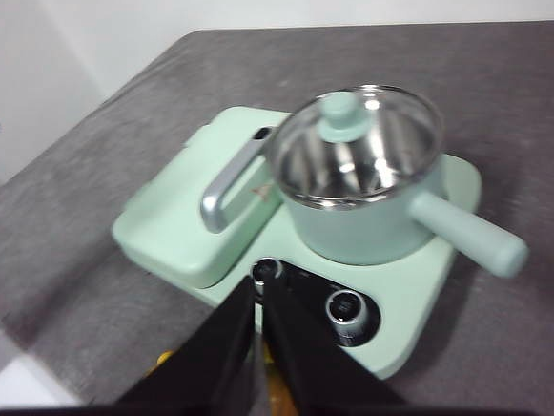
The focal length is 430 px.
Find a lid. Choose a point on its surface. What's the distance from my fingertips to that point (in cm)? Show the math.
Where the fingertips would meet: at (259, 289), depth ≈ 12.3 cm
Lid: at (361, 141), depth ≈ 38.5 cm
Ahead = object depth - fingertip depth = 38.5 - 12.3 = 26.2 cm
Right of the fingertips ≈ 9.3 cm
Down from the fingertips ≈ -6.9 cm
Total distance = √(ahead² + right² + down²) = √(26.2² + 9.3² + (-6.9)²) = 28.6 cm
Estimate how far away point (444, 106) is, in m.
0.598
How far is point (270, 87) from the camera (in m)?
0.794
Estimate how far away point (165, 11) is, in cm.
114.2
